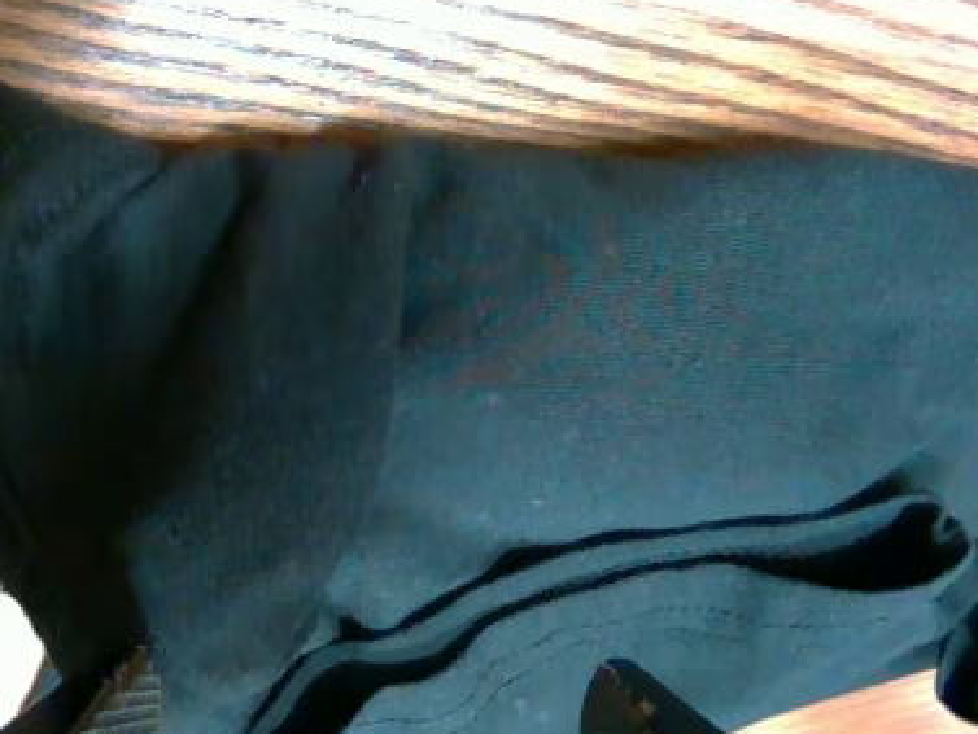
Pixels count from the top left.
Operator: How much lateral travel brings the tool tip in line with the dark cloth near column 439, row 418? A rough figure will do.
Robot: Right 0.01 m.
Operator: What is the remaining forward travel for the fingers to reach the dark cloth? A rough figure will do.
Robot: 0.05 m.
